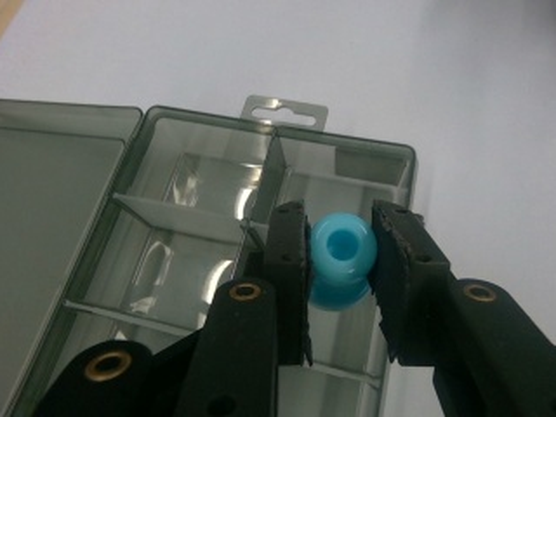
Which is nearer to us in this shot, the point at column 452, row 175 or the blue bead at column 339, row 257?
The blue bead at column 339, row 257
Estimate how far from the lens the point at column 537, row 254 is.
About 0.180 m
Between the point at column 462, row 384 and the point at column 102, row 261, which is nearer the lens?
The point at column 462, row 384
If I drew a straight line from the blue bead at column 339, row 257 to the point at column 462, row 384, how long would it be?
About 0.045 m
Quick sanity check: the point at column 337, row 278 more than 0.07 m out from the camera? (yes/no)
Yes
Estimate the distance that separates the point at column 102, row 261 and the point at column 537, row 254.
About 0.210 m
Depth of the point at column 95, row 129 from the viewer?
About 0.221 m
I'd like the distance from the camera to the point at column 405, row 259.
About 0.077 m
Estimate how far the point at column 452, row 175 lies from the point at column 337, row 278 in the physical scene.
About 0.139 m
